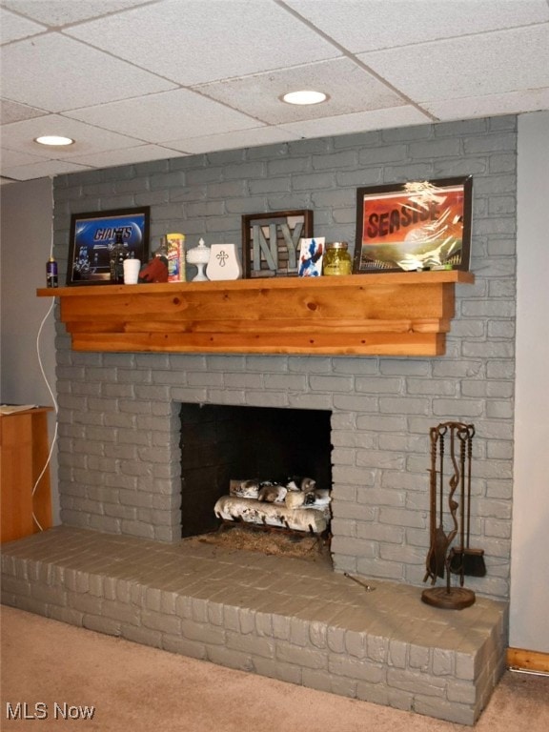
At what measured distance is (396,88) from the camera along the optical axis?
2.34 meters

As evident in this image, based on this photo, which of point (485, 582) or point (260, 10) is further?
point (485, 582)

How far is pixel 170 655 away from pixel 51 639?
556 millimetres

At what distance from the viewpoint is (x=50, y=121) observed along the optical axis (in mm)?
2711

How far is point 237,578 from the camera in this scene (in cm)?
305

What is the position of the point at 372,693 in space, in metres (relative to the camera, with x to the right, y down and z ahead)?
(0.34, 1.13, 2.51)

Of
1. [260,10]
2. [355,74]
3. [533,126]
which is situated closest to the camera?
[260,10]

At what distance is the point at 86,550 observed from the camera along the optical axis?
11.4 ft

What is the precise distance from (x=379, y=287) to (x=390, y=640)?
126 centimetres

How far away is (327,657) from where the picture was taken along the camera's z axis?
2.59 meters

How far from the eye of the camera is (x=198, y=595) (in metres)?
2.89

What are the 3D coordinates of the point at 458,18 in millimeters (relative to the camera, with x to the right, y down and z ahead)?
(457, -860, 1801)

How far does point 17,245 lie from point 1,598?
6.03 ft

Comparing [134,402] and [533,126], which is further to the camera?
[134,402]

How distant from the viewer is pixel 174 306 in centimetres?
323

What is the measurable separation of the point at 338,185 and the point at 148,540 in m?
1.92

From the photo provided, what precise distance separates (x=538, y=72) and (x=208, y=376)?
188cm

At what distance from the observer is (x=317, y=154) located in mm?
3018

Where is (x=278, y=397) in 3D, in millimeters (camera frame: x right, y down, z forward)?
(19, 140, 3186)

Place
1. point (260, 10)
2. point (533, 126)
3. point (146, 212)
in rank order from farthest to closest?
point (146, 212), point (533, 126), point (260, 10)

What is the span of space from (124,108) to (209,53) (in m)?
0.62

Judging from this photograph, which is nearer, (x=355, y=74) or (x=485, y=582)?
(x=355, y=74)

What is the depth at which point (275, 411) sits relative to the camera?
139 inches
